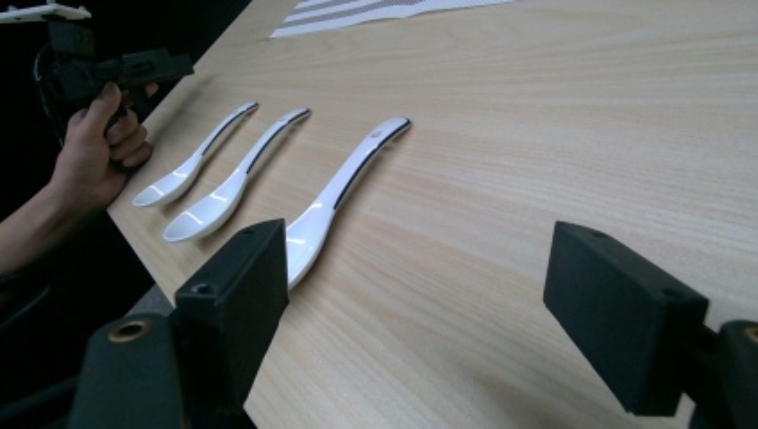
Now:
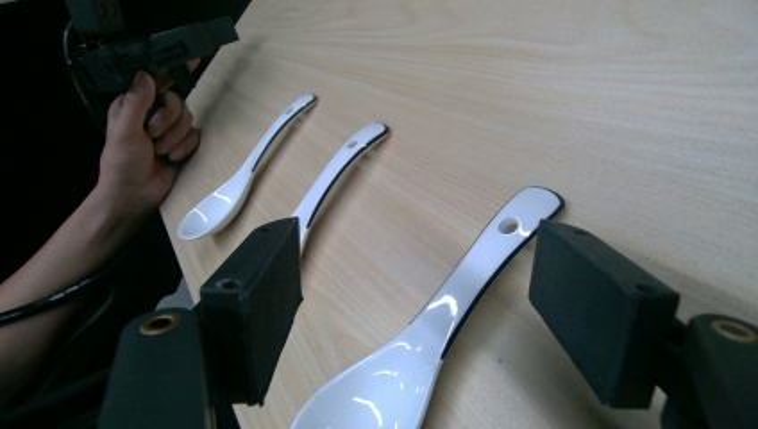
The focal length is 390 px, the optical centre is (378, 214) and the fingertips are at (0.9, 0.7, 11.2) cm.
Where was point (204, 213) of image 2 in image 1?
[158, 187]
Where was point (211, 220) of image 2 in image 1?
[164, 191]
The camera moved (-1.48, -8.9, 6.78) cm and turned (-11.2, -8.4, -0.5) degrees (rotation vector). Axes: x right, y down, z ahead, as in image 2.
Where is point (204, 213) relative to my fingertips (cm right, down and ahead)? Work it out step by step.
Match in image 1: (158, 187)
Lens distortion: small
Without the rotation = (158, 187) rotated by (11.2, 8.4, 0.5) degrees = (223, 111)
Parallax in y = 111 - 213 = -102 px
Pixels from centre = 111 - 214 = -103 px
Depth = (focal length · move down - pixels from centre · move ahead) / parallax = (390 · (-8.9) - (-103) · 6.78) / (-102) = (-3471 - (-698.34)) / (-102) = -2772.66 / (-102) = 27.2 cm
Right of the camera = (x - centre x) · depth / focal length = (204 - 378) · 27.2 / 390 = -12.1 cm
Down from the camera = (y - centre y) · depth / focal length = (213 - 214) · 27.2 / 390 = -0.1 cm
From the fingertips = (right, down, depth) - fingertips = (-12.1, -0.1, 27.2) - (0.9, 0.7, 11.2) = (-13.0, -0.8, 16.0) cm
Between the fingers? no
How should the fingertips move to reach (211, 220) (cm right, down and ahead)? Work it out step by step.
Match in image 1: (164, 191)
Lens distortion: small
Without the rotation = (164, 191) rotated by (11.2, 8.4, 0.5) degrees = (229, 115)
Parallax in y = 115 - 220 = -105 px
Pixels from centre = 115 - 214 = -99 px
Depth = (focal length · move down - pixels from centre · move ahead) / parallax = (390 · (-8.9) - (-99) · 6.78) / (-105) = (-3471 - (-671.22)) / (-105) = -2799.78 / (-105) = 26.7 cm
Right of the camera = (x - centre x) · depth / focal length = (211 - 378) · 26.7 / 390 = -11.4 cm
Down from the camera = (y - centre y) · depth / focal length = (220 - 214) · 26.7 / 390 = 0.4 cm
From the fingertips = (right, down, depth) - fingertips = (-11.4, 0.4, 26.7) - (0.9, 0.7, 11.2) = (-12.3, -0.3, 15.5) cm
Between the fingers? no
